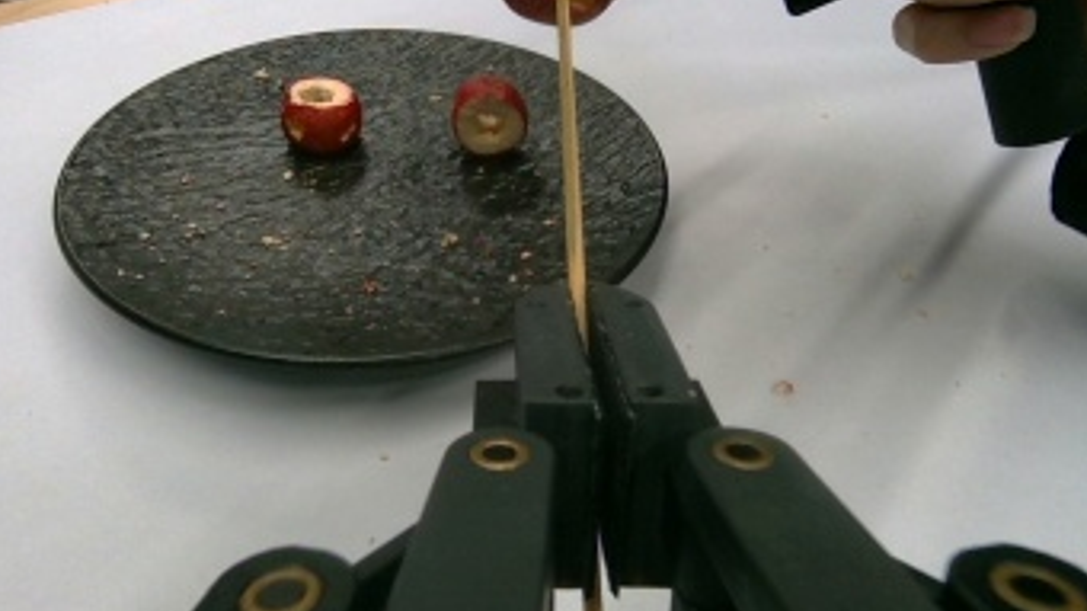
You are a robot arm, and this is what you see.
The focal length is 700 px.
Prompt: Does the red fruit chunk at x=487, y=100 measure less than 5 cm from side to side?
Response: yes

Prompt: From where this photo was taken, how far away is the red fruit chunk at x=487, y=100? Report lengths in cm. No need to be exact.
Response: 26 cm

